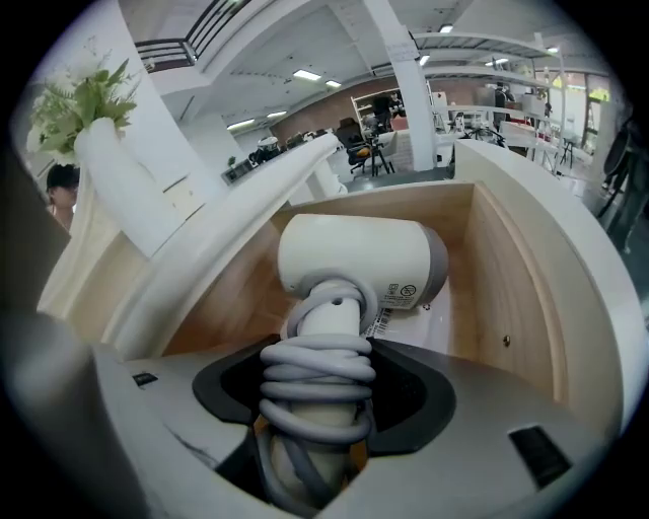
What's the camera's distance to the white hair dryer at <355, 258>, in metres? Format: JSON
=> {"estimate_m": 0.095}
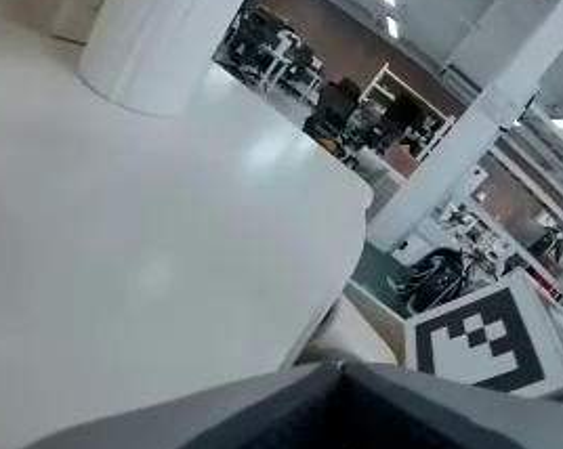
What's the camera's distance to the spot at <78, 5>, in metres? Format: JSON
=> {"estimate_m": 0.215}
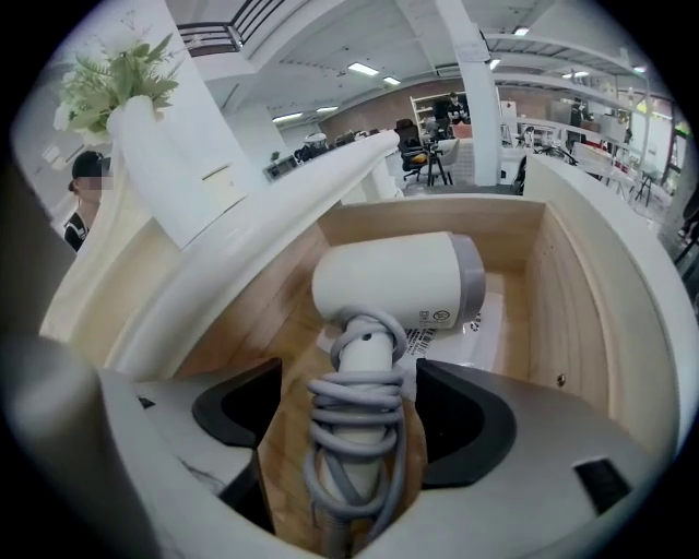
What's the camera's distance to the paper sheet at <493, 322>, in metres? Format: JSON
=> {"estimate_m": 0.108}
